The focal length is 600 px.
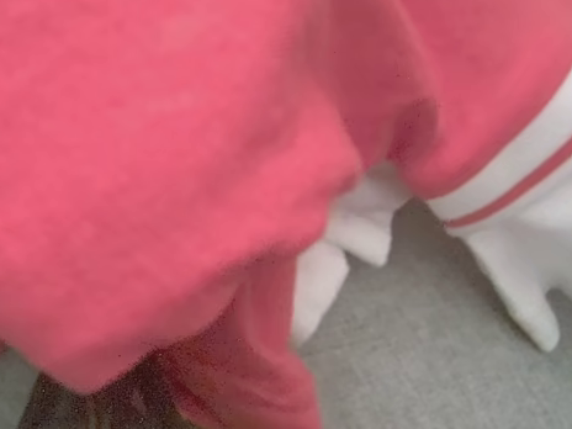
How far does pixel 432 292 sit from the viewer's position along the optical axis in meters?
0.17

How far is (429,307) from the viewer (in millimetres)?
168

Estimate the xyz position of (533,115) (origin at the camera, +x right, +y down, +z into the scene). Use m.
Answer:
(0.044, -0.018, 0.133)

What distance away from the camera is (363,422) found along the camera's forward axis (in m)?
0.13

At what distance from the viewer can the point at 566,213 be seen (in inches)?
5.78

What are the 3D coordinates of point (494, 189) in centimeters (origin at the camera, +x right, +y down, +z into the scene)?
(3.9, -0.4, 13.6)

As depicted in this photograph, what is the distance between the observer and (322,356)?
0.13 m

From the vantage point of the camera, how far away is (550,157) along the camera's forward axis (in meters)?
0.14

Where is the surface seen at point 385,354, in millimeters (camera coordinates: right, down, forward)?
(22, 32, 145)

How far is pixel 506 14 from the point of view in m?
0.13

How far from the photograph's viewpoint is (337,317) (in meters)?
0.14

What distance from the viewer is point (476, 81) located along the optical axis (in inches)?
5.19
